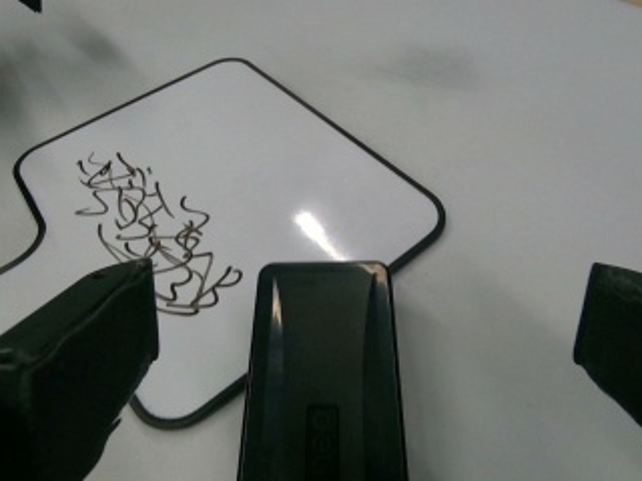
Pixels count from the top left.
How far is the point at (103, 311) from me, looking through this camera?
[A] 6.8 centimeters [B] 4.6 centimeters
A
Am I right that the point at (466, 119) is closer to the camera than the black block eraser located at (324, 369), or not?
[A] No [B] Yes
A
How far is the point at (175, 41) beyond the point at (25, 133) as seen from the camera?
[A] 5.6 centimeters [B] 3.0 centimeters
A
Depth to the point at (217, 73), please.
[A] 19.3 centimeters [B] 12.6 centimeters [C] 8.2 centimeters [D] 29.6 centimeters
D
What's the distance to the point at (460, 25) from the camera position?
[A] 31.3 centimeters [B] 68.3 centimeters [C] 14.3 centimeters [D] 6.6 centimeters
A
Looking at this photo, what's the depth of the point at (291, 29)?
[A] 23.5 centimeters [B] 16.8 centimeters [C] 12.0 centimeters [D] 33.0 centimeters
D
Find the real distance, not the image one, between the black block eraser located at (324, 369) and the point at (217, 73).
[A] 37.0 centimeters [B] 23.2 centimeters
B
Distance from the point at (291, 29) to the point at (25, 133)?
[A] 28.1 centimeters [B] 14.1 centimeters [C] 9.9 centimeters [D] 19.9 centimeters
D
